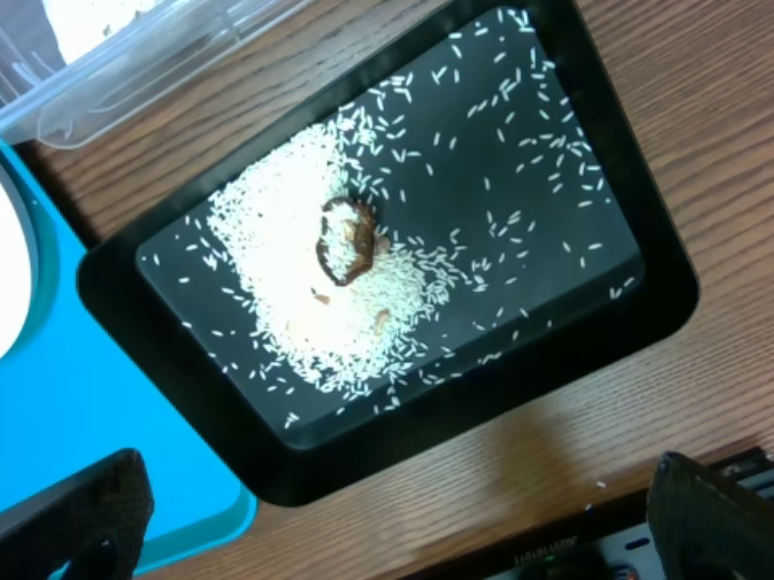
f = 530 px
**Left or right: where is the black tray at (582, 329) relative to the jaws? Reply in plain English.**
Looks like right.

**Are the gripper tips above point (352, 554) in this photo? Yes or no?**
Yes.

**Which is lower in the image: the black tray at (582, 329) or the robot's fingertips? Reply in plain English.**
The robot's fingertips are lower in the image.

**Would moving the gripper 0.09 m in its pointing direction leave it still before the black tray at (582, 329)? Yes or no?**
yes

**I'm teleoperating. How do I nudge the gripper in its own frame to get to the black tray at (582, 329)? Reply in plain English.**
Go 0.104 m right, 0.073 m down and 0.188 m forward.

